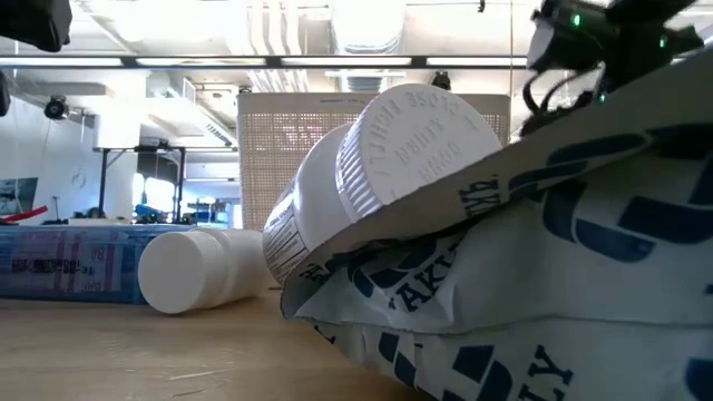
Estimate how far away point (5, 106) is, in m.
0.289
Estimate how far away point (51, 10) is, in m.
0.239
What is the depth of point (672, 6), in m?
0.352
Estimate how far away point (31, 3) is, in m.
0.236
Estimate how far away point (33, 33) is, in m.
0.258
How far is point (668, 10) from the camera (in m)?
0.359
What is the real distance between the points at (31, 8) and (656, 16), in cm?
53.8
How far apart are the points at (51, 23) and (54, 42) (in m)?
0.016
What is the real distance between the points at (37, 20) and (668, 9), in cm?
54.0
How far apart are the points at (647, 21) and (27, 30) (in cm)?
55.3
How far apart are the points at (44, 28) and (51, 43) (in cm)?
1.2
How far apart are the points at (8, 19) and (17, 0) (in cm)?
2.3
